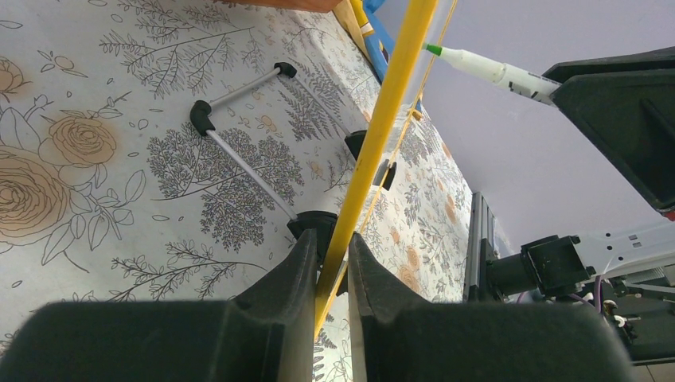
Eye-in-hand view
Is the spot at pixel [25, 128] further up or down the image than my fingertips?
In the image, the spot at pixel [25, 128] appears further up.
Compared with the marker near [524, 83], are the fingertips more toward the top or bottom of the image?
The fingertips are closer to the bottom edge than the marker near [524, 83].
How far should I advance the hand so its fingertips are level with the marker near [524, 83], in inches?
Approximately 2.2 in.
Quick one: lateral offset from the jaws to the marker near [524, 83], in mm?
Estimate: 86 mm to the right.
